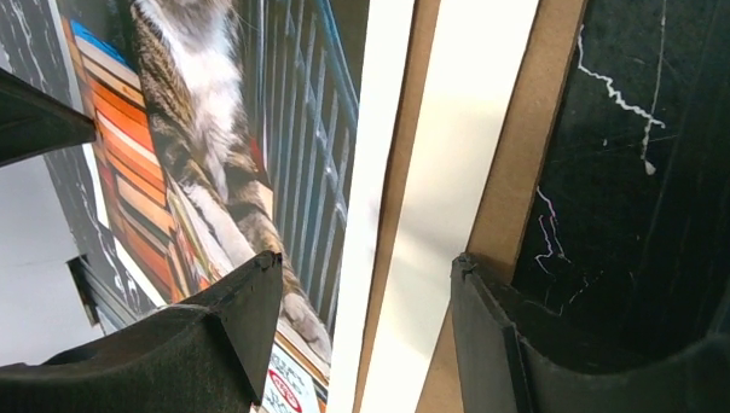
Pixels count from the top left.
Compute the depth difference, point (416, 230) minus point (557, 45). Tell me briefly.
Behind point (557, 45), at a greater camera distance, sits point (416, 230), by 5.2 centimeters.
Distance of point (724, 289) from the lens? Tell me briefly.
Point (724, 289) is at a depth of 10.2 centimeters.
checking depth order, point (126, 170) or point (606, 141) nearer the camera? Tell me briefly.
Looking at point (126, 170) and point (606, 141), the camera sits closer to point (606, 141).
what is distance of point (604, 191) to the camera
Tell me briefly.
The camera is separated from point (604, 191) by 11.3 centimeters.
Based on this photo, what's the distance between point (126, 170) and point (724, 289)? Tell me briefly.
The distance separating point (126, 170) and point (724, 289) is roughly 33.6 centimeters.
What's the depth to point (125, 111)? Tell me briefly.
The z-distance from the camera to point (125, 111) is 30.5 centimeters.
